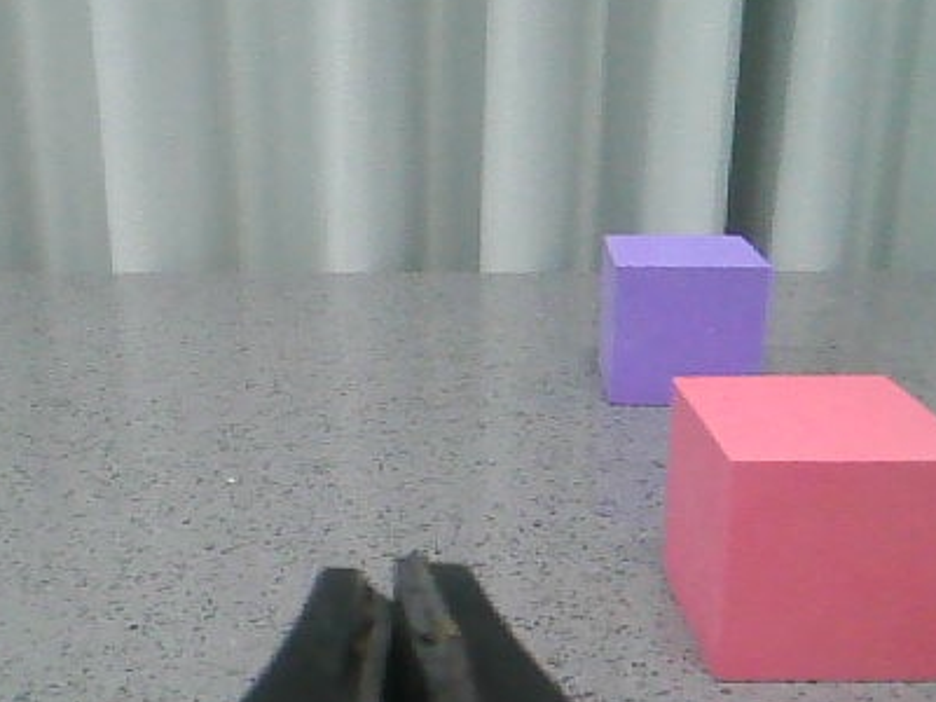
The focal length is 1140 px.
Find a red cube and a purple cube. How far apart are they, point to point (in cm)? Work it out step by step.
Red cube: pixel (824, 497), depth ≈ 27.5 cm
Purple cube: pixel (684, 298), depth ≈ 46.2 cm
Offset across the image ≈ 6.3 cm
Depth offset = 46.2 − 27.5 = 18.7 cm
Straight-line distance = √(offset across the image² + depth offset²) = √(6.3² + 18.7²) = 19.7 cm
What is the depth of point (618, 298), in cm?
46.5
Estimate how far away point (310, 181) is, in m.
0.717
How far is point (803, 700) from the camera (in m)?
0.284
